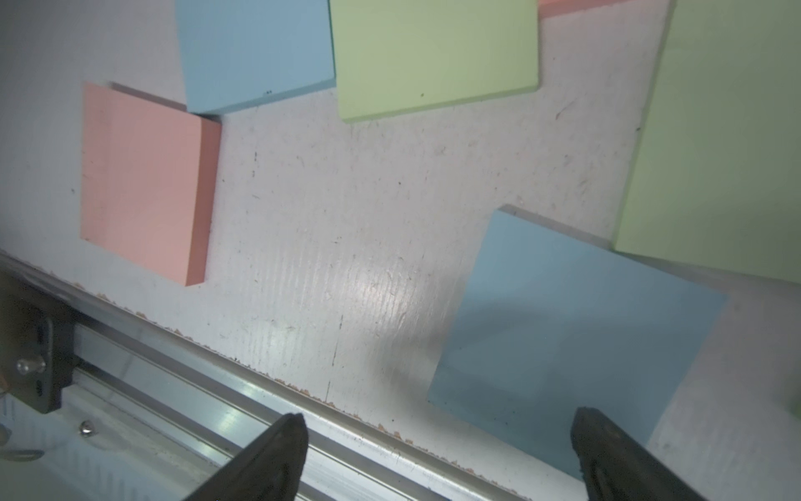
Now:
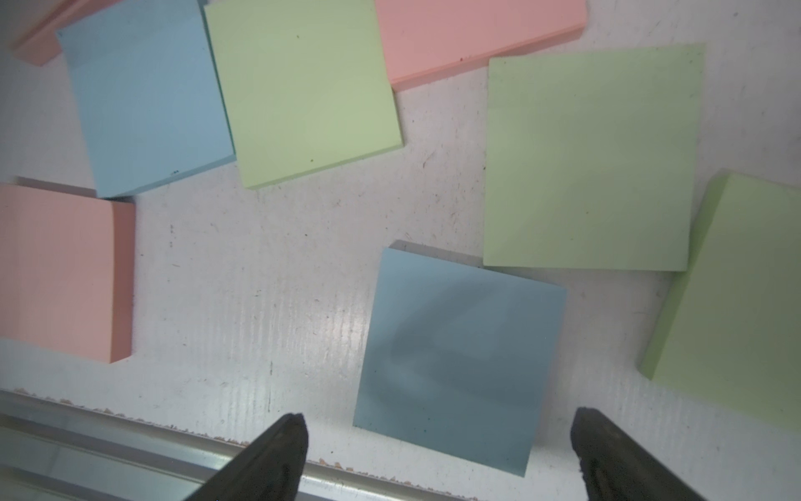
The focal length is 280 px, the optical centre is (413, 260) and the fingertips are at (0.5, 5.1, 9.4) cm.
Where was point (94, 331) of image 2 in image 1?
[173, 251]
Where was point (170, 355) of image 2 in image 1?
[241, 289]
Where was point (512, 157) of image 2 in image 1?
[682, 119]
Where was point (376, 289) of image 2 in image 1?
[476, 256]
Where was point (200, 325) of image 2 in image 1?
[273, 264]
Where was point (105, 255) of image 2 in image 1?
[190, 175]
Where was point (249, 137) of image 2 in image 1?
[353, 60]
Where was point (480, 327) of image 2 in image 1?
[600, 322]
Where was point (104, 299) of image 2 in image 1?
[185, 220]
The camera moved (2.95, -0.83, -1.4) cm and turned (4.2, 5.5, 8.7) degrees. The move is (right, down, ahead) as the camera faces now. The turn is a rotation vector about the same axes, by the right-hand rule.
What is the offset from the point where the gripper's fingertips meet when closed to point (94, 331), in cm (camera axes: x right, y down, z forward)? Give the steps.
Match in image 1: (173, 251)
Lens distortion: small
Corrected for the turn = (173, 251) rotated by (-4.2, -5.5, -8.7) degrees = (124, 314)
Parallax in x = 124 - 94 = 30 px
Pixels from centre = 124 - 413 = -289 px
Depth = (focal length * move right - pixels from centre * move ahead) / parallax = (280 * 2.95 - (-289) * (-1.4)) / 30 = (826 - 404.6) / 30 = 421.4 / 30 = 14.0 cm
Right of the camera ≈ -16.1 cm
Down from the camera ≈ 3.3 cm
From the fingertips = (right, down, depth) - fingertips = (-16.1, 3.3, 14.0) - (0.5, 5.1, 9.4) = (-16.6, -1.8, 4.6) cm
Is that point where the fingertips would close? no
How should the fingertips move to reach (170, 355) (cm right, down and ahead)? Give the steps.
Match in image 1: (241, 289)
Lens distortion: small
Corrected for the turn = (241, 289) rotated by (-4.2, -5.5, -8.7) degrees = (207, 343)
Parallax in x = 207 - 170 = 37 px
Pixels from centre = 207 - 413 = -206 px
Depth = (focal length * move right - pixels from centre * move ahead) / parallax = (280 * 2.95 - (-206) * (-1.4)) / 37 = (826 - 288.4) / 37 = 537.6 / 37 = 14.5 cm
Right of the camera ≈ -12.7 cm
Down from the camera ≈ 4.6 cm
From the fingertips = (right, down, depth) - fingertips = (-12.7, 4.6, 14.5) - (0.5, 5.1, 9.4) = (-13.2, -0.5, 5.1) cm
Is that point where the fingertips would close? no
